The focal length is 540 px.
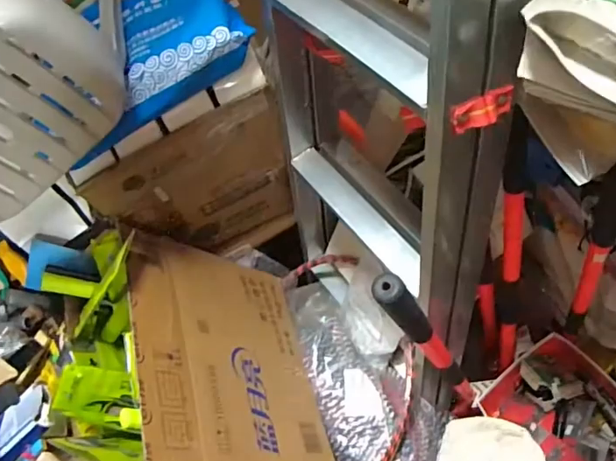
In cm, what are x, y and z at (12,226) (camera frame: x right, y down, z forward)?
(-58.4, -1.7, 94.5)

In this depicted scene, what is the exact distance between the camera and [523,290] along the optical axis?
1.143 m

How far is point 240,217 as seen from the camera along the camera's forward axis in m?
1.071

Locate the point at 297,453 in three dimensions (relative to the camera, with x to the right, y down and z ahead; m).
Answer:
(-0.027, 0.381, 0.873)

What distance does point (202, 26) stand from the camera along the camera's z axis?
2.378 ft

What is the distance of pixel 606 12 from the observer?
374mm

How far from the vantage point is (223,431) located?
0.774 meters

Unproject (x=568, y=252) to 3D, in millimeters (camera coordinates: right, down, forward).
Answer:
(536, 41, 1023)

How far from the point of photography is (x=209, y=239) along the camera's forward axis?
43.36 inches

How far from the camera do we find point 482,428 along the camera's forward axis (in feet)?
1.286

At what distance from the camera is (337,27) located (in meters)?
0.597

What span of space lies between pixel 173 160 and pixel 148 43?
195mm

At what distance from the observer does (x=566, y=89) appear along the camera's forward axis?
42.1 cm
